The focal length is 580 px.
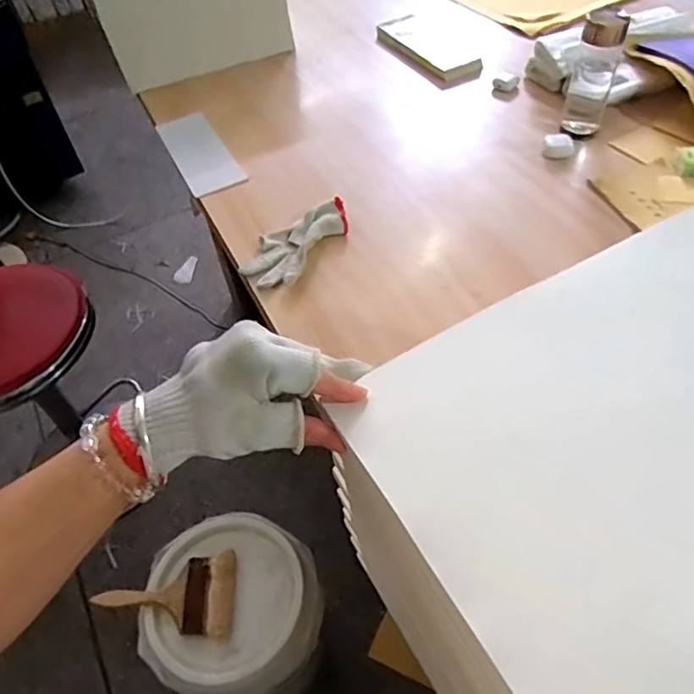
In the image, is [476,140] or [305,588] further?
[476,140]

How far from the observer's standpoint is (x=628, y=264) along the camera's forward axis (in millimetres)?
403

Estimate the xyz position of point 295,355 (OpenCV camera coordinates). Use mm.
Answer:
(-29, 5, 329)

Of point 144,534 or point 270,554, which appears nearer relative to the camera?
point 270,554

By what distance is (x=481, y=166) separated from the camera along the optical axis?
995mm

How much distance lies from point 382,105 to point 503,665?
1.111 meters

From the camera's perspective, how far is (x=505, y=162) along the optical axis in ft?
3.263

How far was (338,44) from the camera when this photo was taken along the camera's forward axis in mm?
1314

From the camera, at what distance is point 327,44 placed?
4.311 ft

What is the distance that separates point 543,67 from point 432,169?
356mm

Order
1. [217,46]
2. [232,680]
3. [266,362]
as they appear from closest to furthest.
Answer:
[266,362] < [232,680] < [217,46]

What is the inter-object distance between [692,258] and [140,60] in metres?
1.159

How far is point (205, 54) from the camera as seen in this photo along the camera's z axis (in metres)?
1.252

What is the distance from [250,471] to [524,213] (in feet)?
3.264

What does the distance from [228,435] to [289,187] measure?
2.416 ft

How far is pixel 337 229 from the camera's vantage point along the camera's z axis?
87.1 cm

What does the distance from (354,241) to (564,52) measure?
1.876 feet

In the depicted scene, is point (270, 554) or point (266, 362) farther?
point (270, 554)

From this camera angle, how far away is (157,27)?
3.827 feet

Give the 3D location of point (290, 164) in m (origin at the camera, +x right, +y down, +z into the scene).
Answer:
(-0.101, -0.328, 1.041)

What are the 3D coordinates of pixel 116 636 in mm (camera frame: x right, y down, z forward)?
(-484, 607, 1217)

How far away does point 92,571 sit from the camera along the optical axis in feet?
4.621

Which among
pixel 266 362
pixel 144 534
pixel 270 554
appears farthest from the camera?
pixel 144 534
